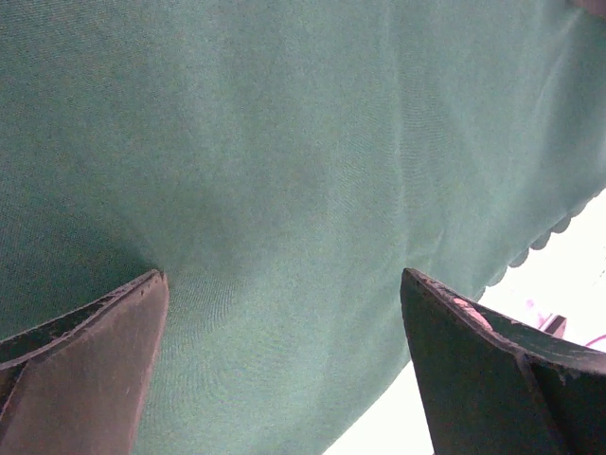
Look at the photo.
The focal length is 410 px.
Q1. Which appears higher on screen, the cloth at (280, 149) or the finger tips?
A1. The cloth at (280, 149).

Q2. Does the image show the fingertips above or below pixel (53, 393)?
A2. Above.

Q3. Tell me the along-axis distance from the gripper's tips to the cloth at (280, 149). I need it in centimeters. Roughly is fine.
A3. 5 cm.

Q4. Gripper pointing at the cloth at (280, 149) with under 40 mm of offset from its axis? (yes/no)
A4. Yes.

